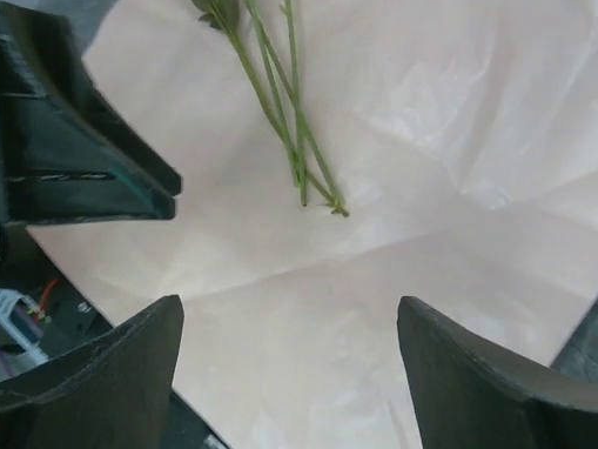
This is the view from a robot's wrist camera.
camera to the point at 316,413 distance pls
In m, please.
0.343 m

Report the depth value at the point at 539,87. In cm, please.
33.7 cm

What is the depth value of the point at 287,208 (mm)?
392 mm

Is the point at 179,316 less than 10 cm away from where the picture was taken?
no

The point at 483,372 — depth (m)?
0.085 m

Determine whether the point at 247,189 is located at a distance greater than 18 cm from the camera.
yes

